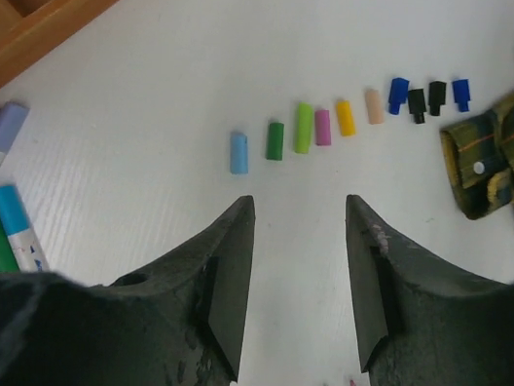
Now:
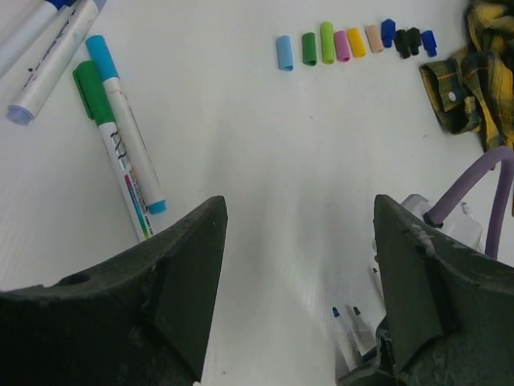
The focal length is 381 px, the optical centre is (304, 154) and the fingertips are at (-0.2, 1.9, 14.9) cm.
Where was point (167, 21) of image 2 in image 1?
[91, 143]
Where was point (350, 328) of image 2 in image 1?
out of view
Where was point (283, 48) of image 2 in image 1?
[237, 150]
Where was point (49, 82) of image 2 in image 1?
out of view
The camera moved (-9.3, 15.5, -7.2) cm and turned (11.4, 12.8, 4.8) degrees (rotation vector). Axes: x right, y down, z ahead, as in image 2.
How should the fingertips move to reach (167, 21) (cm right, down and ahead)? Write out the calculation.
In image 1: (91, 143)
Lens distortion: small
Corrected for the turn = (91, 143) rotated by (-11.4, -12.8, -4.8) degrees = (-42, 250)
Shift in y = 250 - 21 = 229 px
Pixels from centre = 250 - 154 = 96 px
Depth = (focal length * move down - pixels from centre * move ahead) / shift = (381 * 15.5 - 96 * (-7.2)) / 229 = (5905.5 - (-691.2)) / 229 = 6596.7 / 229 = 28.8 cm
Right of the camera = (x - centre x) * depth / focal length = (167 - 304) * 28.8 / 381 = -10.4 cm
Down from the camera = (y - centre y) * depth / focal length = (21 - 154) * 28.8 / 381 = -10.1 cm
Offset = (right, down, depth) - fingertips = (-10.4, -10.1, 28.8) - (-0.2, 1.9, 14.9) = (-10.2, -12.0, 13.9) cm
Would closing now pinch that exact spot? no
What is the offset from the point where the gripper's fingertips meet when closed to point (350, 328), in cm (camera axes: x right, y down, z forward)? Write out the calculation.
In image 1: out of view, so can't triangulate
Depth by eye: about 31.9 cm
Right of the camera = (x - centre x) * depth / focal length = (350 - 304) * 31.9 / 381 = 3.9 cm
Down from the camera = (y - centre y) * depth / focal length = (328 - 154) * 31.9 / 381 = 14.6 cm
Offset = (right, down, depth) - fingertips = (3.9, 14.6, 31.9) - (-0.2, 1.9, 14.9) = (4.1, 12.7, 17.0) cm
Would closing now pinch that exact spot? no
